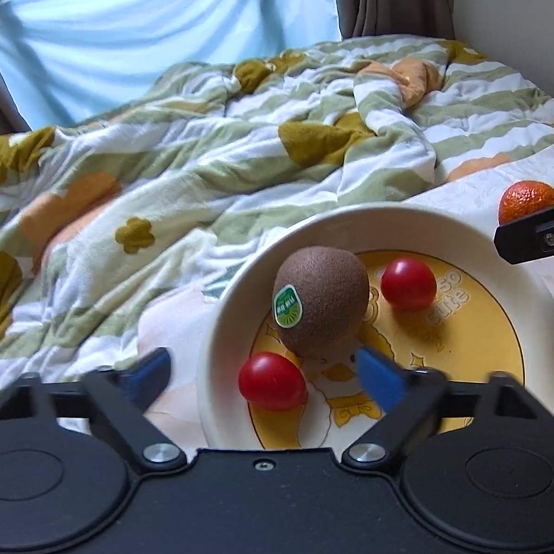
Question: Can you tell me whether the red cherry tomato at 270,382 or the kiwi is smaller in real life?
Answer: The red cherry tomato

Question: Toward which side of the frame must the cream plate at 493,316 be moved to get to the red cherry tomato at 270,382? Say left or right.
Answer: Left

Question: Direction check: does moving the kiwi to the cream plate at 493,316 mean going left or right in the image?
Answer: Right

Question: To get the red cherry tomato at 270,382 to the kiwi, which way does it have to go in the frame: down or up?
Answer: Up

